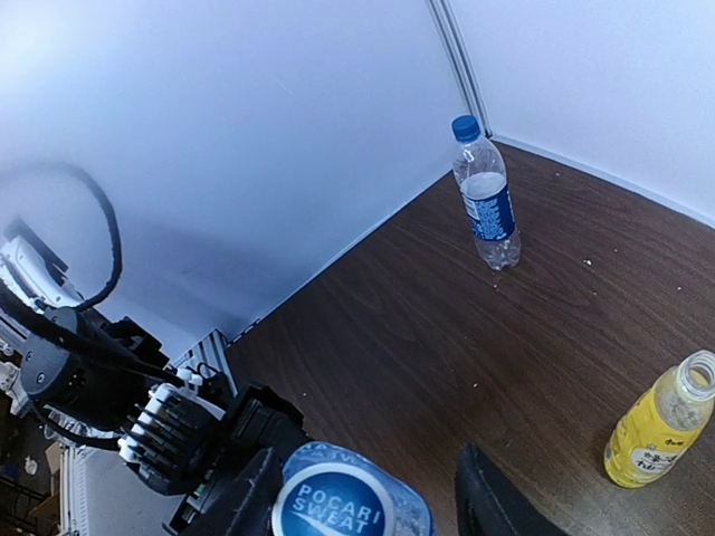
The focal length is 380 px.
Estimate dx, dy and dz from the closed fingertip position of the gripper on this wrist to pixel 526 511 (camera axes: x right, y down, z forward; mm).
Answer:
(30, -6, -34)

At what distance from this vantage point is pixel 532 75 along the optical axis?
572mm

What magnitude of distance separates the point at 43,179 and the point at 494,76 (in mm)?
823

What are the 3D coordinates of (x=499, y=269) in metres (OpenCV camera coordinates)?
(0.201, 0.006, 0.530)

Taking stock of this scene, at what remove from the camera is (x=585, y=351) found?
1.293 feet

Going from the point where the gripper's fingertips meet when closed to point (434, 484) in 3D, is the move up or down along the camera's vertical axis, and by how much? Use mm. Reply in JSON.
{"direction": "down", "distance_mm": 190}

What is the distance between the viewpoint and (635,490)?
266 millimetres

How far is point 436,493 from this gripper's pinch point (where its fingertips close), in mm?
344

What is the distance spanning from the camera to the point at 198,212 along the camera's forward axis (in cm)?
59.3

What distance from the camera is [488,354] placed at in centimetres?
45.3

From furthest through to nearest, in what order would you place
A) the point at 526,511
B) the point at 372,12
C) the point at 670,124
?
1. the point at 372,12
2. the point at 670,124
3. the point at 526,511

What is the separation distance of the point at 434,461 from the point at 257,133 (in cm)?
54.8

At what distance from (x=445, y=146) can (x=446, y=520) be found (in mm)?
709

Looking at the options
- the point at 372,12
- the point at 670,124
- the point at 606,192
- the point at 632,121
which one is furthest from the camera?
the point at 372,12

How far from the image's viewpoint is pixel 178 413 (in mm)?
114

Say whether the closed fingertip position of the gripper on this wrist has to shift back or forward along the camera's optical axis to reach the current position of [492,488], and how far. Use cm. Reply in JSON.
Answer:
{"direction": "back", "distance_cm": 2.3}

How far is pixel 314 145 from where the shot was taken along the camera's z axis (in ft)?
2.126

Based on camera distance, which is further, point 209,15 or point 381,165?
point 381,165

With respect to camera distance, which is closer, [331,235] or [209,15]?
[209,15]

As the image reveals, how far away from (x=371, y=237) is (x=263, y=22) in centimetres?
42.7

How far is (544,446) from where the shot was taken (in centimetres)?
34.7

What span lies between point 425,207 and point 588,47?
0.409 metres

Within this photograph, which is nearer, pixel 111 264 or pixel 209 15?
pixel 209 15

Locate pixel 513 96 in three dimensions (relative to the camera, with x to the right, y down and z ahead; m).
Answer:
(0.294, -0.329, 0.650)

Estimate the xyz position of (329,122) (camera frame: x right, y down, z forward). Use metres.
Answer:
(-0.060, -0.255, 0.641)

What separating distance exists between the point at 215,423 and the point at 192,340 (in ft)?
2.071

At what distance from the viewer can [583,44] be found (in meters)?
0.436
